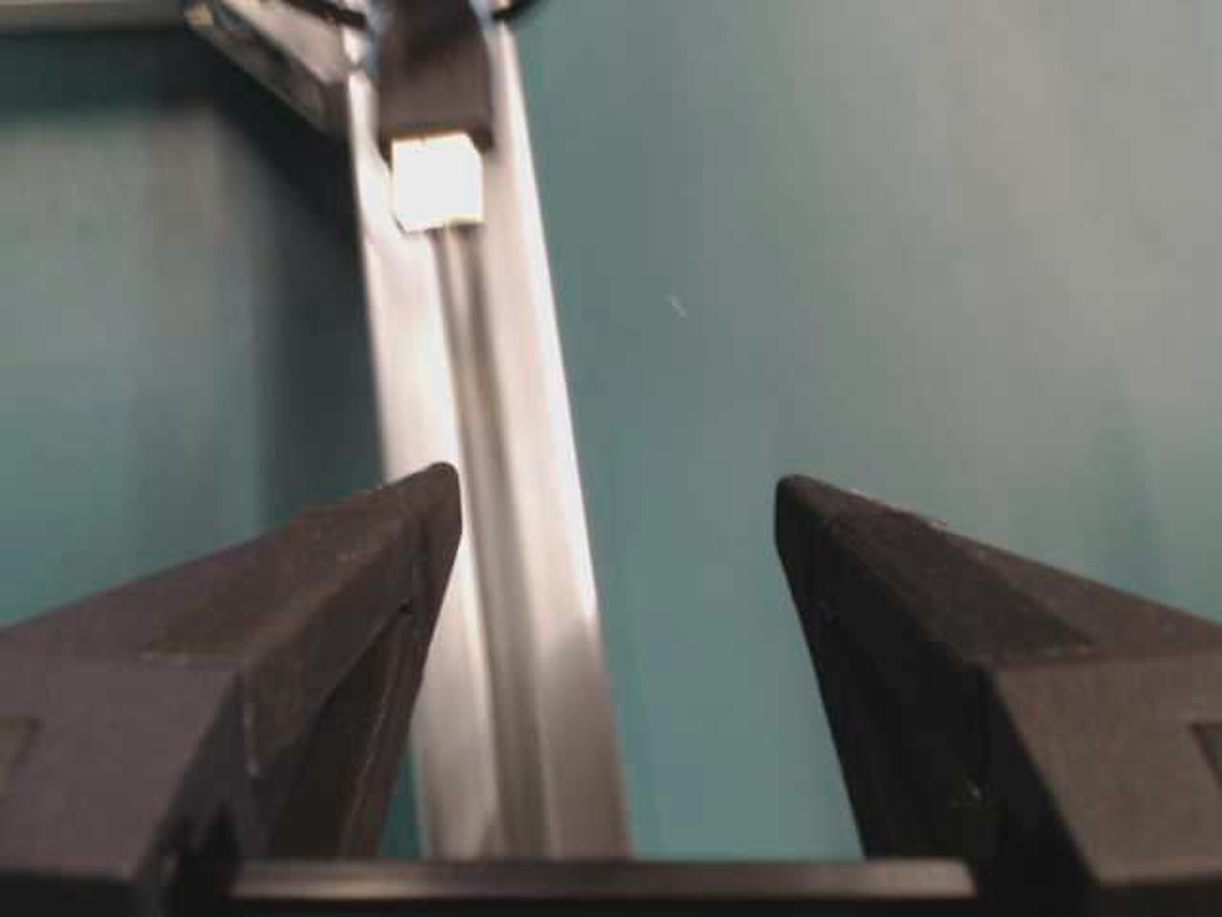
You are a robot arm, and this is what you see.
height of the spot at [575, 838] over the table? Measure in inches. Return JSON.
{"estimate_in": 1.2}

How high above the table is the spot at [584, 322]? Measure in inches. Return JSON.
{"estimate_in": 0.0}

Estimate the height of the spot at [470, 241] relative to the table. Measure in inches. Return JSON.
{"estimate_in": 1.2}

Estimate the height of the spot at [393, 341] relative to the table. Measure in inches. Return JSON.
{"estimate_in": 1.2}

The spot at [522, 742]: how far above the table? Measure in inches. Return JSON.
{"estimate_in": 1.2}

